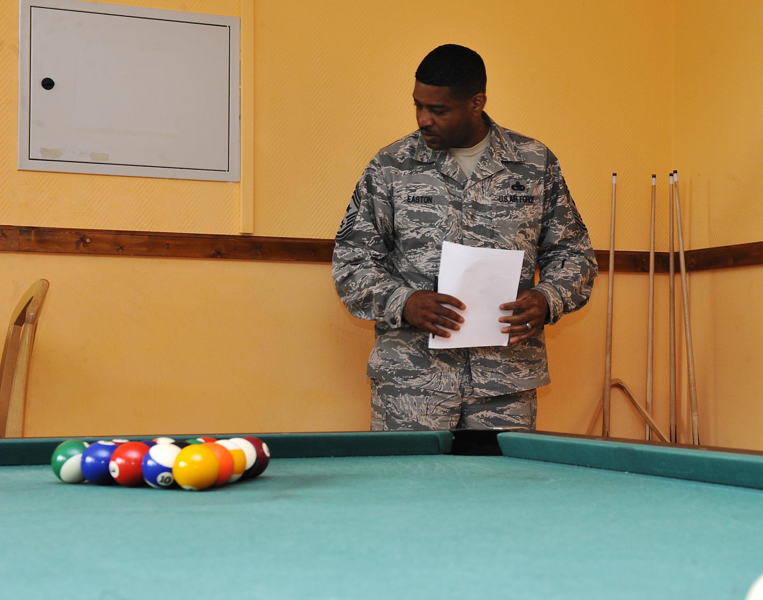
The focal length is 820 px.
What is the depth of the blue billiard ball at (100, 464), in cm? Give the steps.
Endpoints: (100, 440), (100, 485)
True size ≈ 6.6 cm
Size in the image = 485 - 440 = 45 px
Distance from the camera = focal length × true size / size in the image = 820 × 6.6 / 45 = 120.3 cm
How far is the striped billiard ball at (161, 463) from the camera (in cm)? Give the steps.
Endpoints: (161, 443), (161, 488)
True size ≈ 6.5 cm
Size in the image = 488 - 443 = 45 px
Distance from the camera = focal length × true size / size in the image = 820 × 6.5 / 45 = 118.4 cm
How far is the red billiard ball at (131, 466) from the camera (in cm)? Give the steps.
Endpoints: (129, 441), (129, 486)
True size ≈ 6.7 cm
Size in the image = 486 - 441 = 45 px
Distance from the camera = focal length × true size / size in the image = 820 × 6.7 / 45 = 122.1 cm
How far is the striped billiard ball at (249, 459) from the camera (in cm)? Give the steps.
Endpoints: (235, 437), (249, 476)
True size ≈ 6.5 cm
Size in the image = √((249 - 235)² + (476 - 437)²) = 41 px
Distance from the camera = focal length × true size / size in the image = 820 × 6.5 / 41 = 130.0 cm
